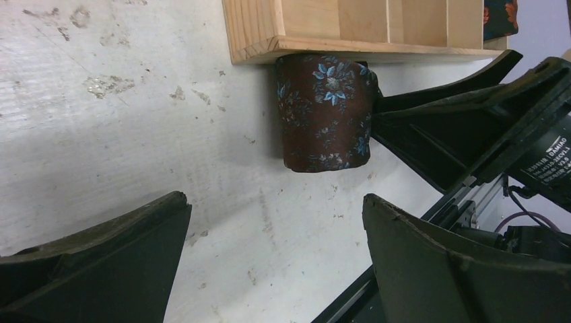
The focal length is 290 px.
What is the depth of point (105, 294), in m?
0.081
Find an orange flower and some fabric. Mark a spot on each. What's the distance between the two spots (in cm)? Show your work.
Orange flower: pixel (486, 15), depth ~ 36.2 cm
Fabric: pixel (328, 85), depth ~ 17.2 cm
Difference in the image plane ~ 26.9 cm
Depth difference = 36.2 - 17.2 = 19.0 cm
Distance = sqrt(difference in the image plane**2 + depth difference**2) = sqrt(26.9**2 + 19.0**2) = 32.9 cm
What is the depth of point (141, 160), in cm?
16.0
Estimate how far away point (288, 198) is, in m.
0.233
